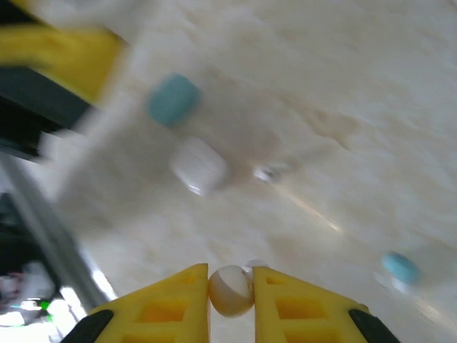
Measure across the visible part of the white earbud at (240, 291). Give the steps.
Actual span ≈ 1.4 cm
Opposite edges: (235, 265), (244, 312)
Span in the image = √((244 − 235)² + (312 − 265)²) = 48 px
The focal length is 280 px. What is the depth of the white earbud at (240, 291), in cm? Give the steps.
Distance from the camera = focal length × actual span / span in the image = 280 × 1.4 / 48 = 8.2 cm
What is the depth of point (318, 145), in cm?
25.1
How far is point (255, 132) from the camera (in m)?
0.278
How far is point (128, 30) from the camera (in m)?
0.388
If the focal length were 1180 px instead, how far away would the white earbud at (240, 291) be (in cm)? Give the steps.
Distance from the camera = focal length × actual span / span in the image = 1180 × 1.4 / 48 = 34.4 cm
